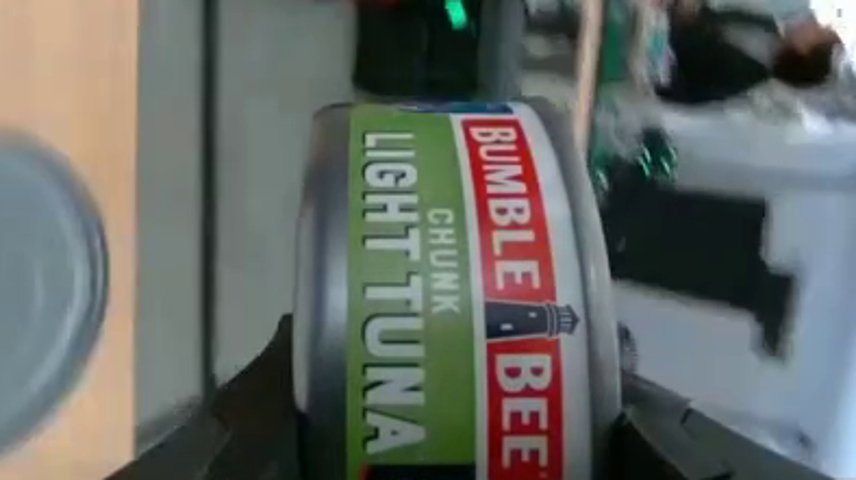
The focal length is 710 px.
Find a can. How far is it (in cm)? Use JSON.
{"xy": [457, 331], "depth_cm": 8.0}
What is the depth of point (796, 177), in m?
3.222
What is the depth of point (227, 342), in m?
2.139
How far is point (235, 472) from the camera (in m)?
0.063
